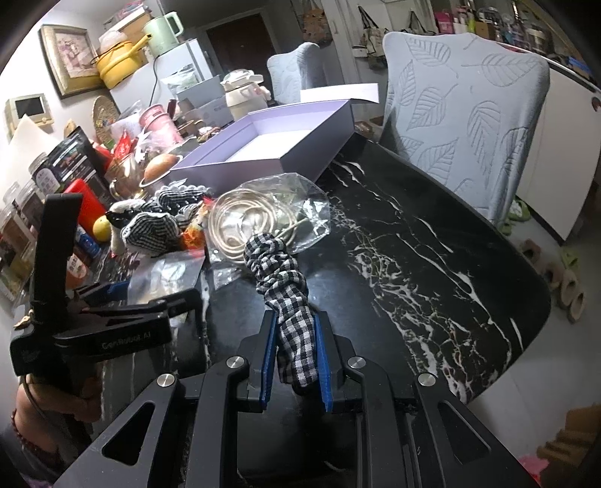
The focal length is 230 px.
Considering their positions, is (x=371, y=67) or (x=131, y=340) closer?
(x=131, y=340)

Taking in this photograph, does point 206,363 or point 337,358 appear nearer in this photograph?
point 337,358

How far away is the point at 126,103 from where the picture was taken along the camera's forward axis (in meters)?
0.724

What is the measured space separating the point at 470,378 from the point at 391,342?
0.197ft

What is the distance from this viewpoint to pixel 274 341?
9.3 cm

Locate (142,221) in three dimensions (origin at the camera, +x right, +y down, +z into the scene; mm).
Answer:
(-155, -35, 195)

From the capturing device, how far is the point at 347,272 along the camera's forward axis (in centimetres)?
17.2

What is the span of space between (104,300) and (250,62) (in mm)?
4074

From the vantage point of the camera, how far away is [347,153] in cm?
29.5

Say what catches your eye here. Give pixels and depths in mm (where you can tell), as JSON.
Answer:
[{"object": "crumpled clear bag", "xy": [304, 210]}, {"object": "black-and-white checked scrunchie", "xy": [282, 277], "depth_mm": 124}, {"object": "open lilac box", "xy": [285, 138], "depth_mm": 381}, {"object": "black marble table", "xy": [412, 244], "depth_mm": 170}]

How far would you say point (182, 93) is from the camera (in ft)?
1.784

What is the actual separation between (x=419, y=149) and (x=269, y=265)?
0.493 metres

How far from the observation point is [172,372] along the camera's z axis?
15.2cm

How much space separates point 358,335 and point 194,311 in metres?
0.139

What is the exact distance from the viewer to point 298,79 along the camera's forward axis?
0.586 meters

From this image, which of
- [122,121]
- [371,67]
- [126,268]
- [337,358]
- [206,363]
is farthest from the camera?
[371,67]

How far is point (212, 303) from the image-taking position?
0.188 metres

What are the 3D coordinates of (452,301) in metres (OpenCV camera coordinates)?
(0.107, 0.031, 0.131)
